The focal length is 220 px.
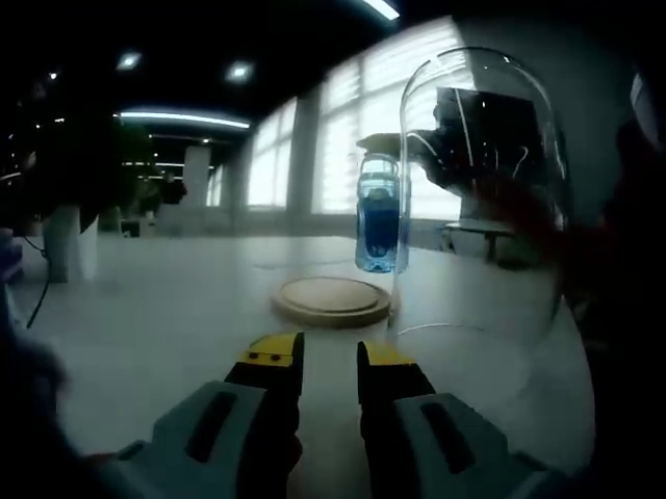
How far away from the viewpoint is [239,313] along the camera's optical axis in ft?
0.792

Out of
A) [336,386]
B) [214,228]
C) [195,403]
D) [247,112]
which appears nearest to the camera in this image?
[195,403]

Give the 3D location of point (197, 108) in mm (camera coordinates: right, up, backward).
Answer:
(-2432, 2282, -2688)

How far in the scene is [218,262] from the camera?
491 millimetres

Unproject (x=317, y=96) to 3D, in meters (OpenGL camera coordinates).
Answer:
(-0.271, 1.893, -2.418)

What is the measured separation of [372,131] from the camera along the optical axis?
178.4 cm

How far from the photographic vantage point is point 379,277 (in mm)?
482

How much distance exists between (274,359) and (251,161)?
4486 millimetres

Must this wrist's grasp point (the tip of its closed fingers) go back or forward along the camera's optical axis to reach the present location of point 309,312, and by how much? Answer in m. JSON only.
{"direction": "forward", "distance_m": 0.112}

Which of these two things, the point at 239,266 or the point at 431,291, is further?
the point at 239,266

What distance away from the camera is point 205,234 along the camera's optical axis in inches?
37.81

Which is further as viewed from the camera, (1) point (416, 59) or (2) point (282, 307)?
(1) point (416, 59)

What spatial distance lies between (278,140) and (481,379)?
11.848ft

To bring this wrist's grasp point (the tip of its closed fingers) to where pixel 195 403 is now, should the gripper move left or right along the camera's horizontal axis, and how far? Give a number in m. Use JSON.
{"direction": "left", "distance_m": 0.042}

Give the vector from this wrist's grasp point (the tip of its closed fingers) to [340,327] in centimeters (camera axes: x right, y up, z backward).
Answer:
(0.5, -4.7, -10.9)

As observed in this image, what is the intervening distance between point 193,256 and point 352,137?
73.42 inches

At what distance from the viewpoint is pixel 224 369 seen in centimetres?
13.5

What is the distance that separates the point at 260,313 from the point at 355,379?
154 millimetres

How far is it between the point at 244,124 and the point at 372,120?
9.963ft

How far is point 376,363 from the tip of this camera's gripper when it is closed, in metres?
0.044

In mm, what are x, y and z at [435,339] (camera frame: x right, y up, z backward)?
(105, -107, -206)

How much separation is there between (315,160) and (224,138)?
10.802ft

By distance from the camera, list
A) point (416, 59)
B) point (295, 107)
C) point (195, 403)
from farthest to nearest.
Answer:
point (295, 107), point (416, 59), point (195, 403)

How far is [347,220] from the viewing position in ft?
6.615

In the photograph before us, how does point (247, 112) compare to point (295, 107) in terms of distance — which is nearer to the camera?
point (295, 107)

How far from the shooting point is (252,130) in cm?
389.5

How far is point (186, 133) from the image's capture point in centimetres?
338.7
